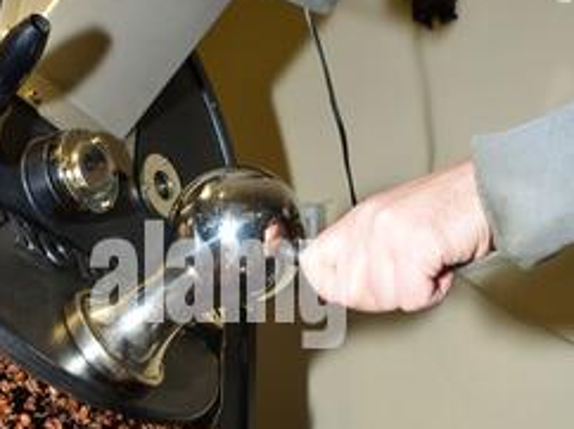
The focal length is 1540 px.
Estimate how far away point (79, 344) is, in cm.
115.4
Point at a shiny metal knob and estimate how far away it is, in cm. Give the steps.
Position in the image: (217, 264)
Edges: (84, 368), (290, 190)
Span in the image = √((290 - 84)² + (368 - 190)²) = 272 px
Real span ≈ 20.5 cm
Depth = focal length · real span / span in the image = 1540 · 20.5 / 272 = 116.1 cm
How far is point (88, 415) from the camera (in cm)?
119.2
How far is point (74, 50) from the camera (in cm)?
129.1
